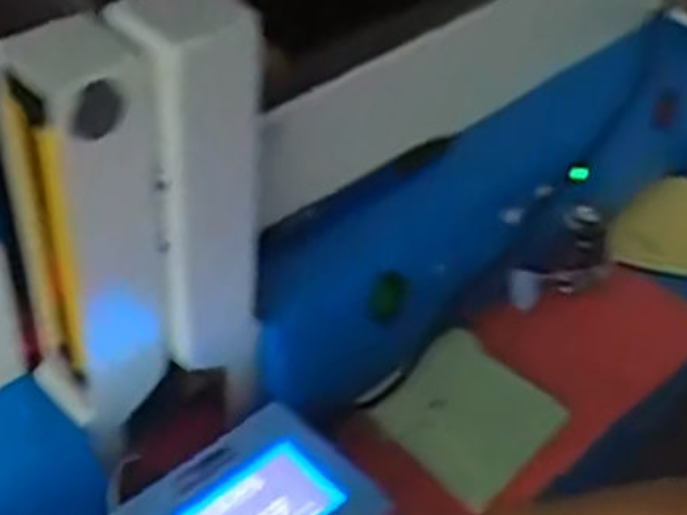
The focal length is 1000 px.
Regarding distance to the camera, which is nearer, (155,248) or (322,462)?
(155,248)

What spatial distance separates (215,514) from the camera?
405 millimetres

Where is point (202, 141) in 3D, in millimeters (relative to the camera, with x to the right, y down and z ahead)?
(-49, -40, 345)

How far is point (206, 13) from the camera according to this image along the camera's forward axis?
32.9cm

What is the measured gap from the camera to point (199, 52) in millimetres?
327

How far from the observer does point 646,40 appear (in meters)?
0.534

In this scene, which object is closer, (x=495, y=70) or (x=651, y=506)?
(x=651, y=506)

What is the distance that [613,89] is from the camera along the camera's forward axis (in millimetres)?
558

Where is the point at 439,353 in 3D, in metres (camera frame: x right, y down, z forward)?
(0.047, 0.047, 0.494)

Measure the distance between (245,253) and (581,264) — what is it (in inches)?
8.78

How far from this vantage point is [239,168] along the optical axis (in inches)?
14.30

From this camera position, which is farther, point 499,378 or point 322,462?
point 499,378

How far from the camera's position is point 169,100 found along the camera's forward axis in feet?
1.076

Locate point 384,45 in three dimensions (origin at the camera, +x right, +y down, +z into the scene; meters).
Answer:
(0.033, -0.172, 0.810)

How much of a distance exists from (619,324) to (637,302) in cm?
1.6

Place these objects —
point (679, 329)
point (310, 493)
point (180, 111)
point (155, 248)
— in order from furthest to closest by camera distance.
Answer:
point (679, 329) → point (310, 493) → point (155, 248) → point (180, 111)

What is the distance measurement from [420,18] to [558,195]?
23.9 centimetres

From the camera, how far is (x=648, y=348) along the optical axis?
57.1 cm

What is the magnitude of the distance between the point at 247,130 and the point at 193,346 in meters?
0.101

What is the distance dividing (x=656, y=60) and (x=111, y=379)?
1.119ft

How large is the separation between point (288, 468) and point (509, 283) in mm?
177

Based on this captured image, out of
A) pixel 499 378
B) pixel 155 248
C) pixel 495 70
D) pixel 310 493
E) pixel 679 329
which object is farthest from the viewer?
pixel 495 70

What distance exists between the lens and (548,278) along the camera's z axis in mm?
538
